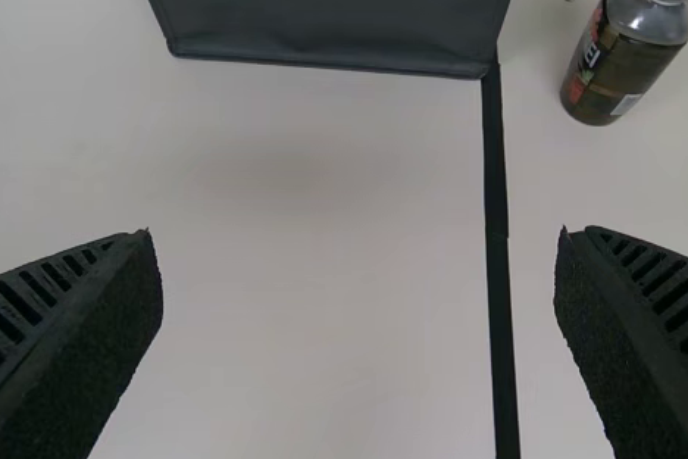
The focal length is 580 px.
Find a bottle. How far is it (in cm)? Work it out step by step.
Position in the image: (629, 38)
Edges: (594, 12), (676, 55)
Span in the image = sqrt((676 - 594)^2 + (55 - 12)^2) = 93 px
True span ≈ 7.0 cm
Distance from the camera = focal length * true span / span in the image = 580 * 7.0 / 93 = 43.7 cm
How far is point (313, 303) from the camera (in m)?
0.44
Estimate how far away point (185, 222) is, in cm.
46.1
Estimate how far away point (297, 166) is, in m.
0.49
